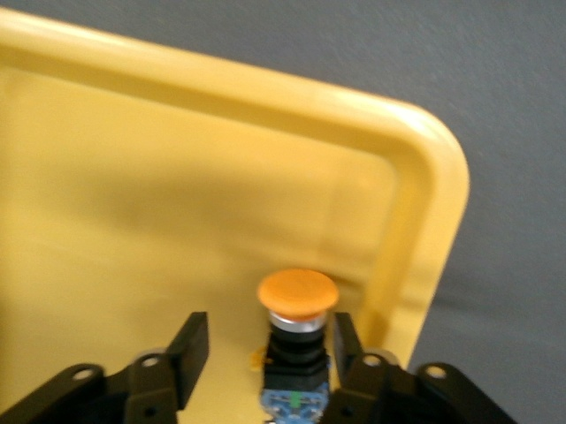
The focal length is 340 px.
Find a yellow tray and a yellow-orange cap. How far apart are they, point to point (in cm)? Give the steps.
Yellow tray: pixel (170, 176), depth ~ 18.2 cm
Yellow-orange cap: pixel (299, 295), depth ~ 15.8 cm
Difference in the image plane ~ 8.9 cm
Depth difference = 18.2 - 15.8 = 2.4 cm
Straight-line distance = sqrt(difference in the image plane**2 + depth difference**2) = sqrt(8.9**2 + 2.4**2) = 9.2 cm
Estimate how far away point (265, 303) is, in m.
0.160
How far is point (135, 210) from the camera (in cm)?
18.8
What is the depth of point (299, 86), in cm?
14.6
